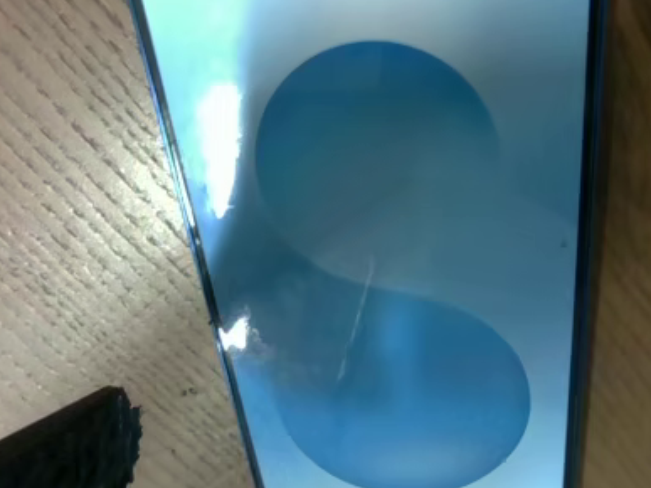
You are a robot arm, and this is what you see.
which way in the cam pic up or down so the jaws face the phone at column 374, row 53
up
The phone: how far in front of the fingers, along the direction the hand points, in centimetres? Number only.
2.4
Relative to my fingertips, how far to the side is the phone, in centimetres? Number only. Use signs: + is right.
-0.4
